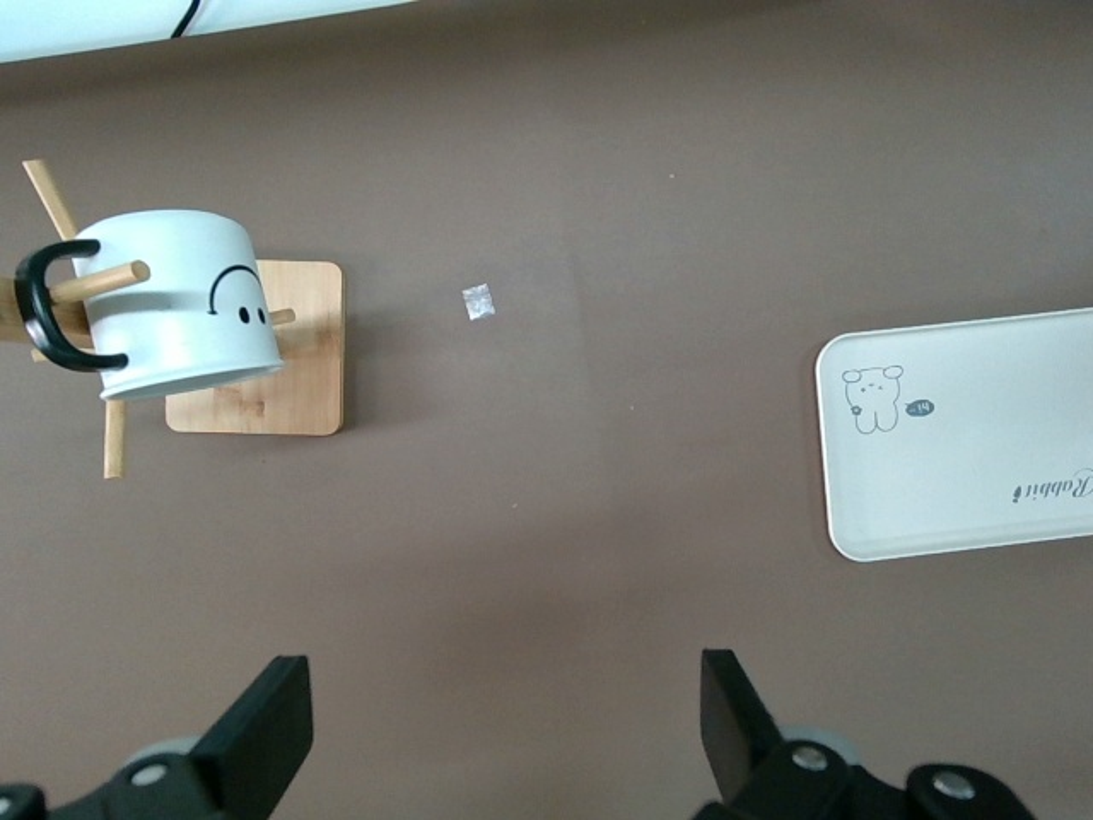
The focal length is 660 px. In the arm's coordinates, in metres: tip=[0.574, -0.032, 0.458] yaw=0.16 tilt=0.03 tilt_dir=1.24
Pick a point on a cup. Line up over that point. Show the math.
Cup: at (180, 306)
Going straight down, the gripper lands at: (535, 453)
Gap right in the image ≈ -0.175 m
Gap up in the image ≈ 0.111 m
Image right, in the arm's axes = (cos(yaw), sin(yaw)) = (cos(0.16), sin(0.16)) = (0.987, 0.159)
Image up, in the arm's axes = (-sin(yaw), cos(yaw)) = (-0.159, 0.987)
Move = gap right · image right + gap up · image up = -0.175 · (0.987, 0.159) + 0.111 · (-0.159, 0.987) = (-0.190, 0.082) m
Target = tip + move = (0.574, -0.032) + (-0.190, 0.082) = (0.384, 0.050) m
Length of the move = √((-0.190)² + 0.082²) = 0.207 m
Lined up already (within 0.02 m)? 0.207 ≥ 0.02, so no
